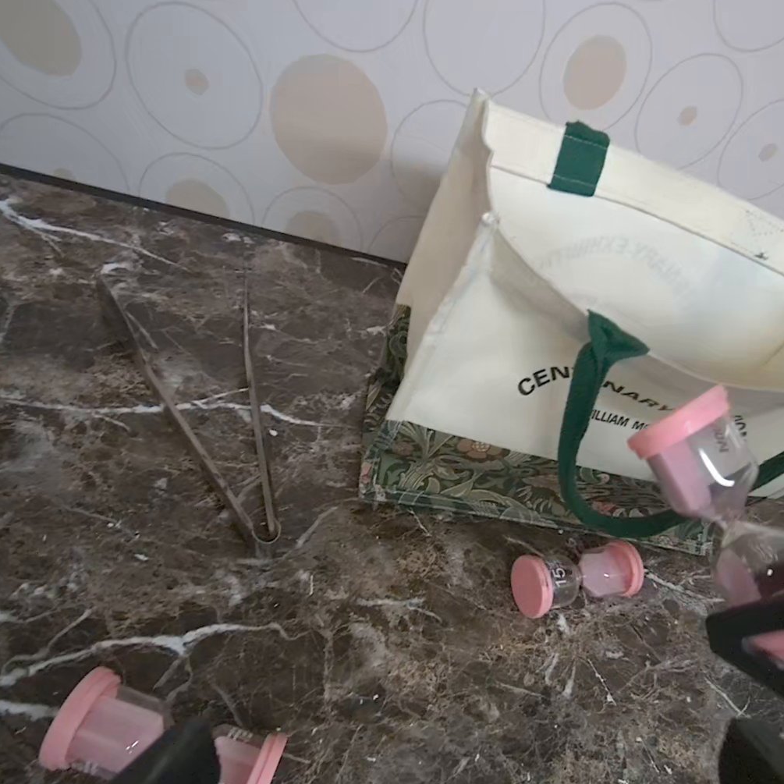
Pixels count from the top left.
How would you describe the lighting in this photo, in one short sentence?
The lighting is fairly dim and soft.

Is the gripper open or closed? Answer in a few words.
It is open.

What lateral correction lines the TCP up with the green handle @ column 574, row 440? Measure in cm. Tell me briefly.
It's 6.2 cm right.

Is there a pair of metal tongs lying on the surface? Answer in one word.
Yes

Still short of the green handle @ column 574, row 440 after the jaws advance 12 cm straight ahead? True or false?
true

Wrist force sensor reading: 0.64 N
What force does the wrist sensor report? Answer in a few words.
0.64 N

